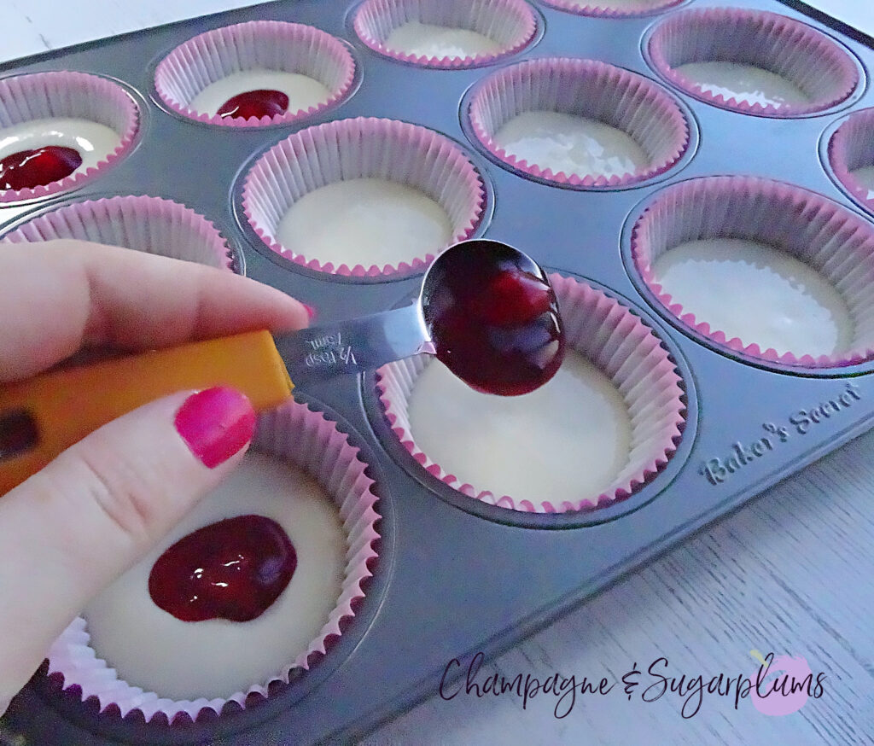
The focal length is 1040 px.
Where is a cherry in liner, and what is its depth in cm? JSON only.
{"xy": [224, 571], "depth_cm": 19.6}
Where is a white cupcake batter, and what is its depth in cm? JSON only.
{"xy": [224, 640], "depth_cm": 19.3}
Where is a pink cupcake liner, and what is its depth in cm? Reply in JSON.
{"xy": [363, 537], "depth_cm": 19.8}
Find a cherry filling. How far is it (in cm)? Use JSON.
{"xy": [496, 321], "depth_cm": 20.7}
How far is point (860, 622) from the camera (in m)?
0.203
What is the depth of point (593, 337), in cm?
24.4
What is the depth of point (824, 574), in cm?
21.0
